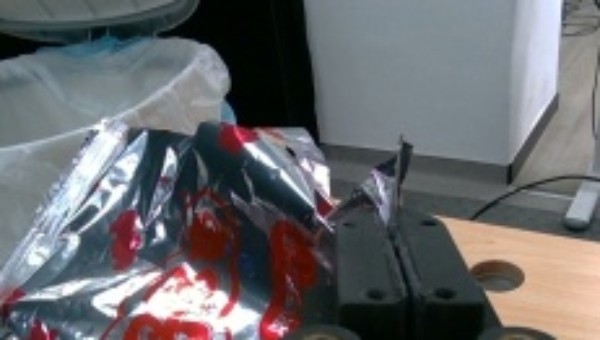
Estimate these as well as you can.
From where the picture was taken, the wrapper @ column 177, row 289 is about 12.5 centimeters away.
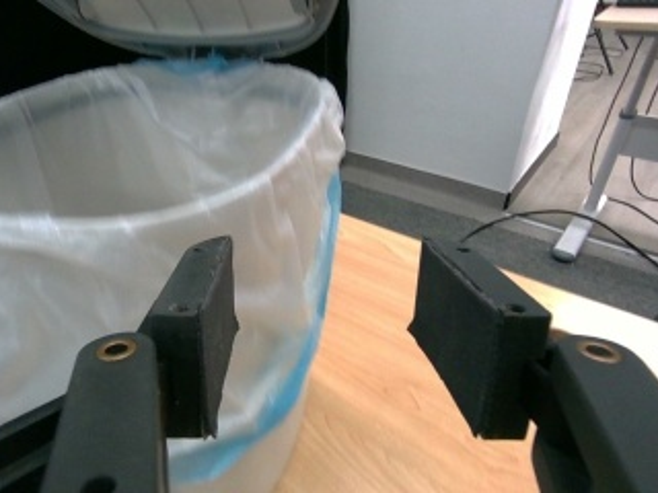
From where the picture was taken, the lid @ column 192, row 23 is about 27.4 centimeters away.
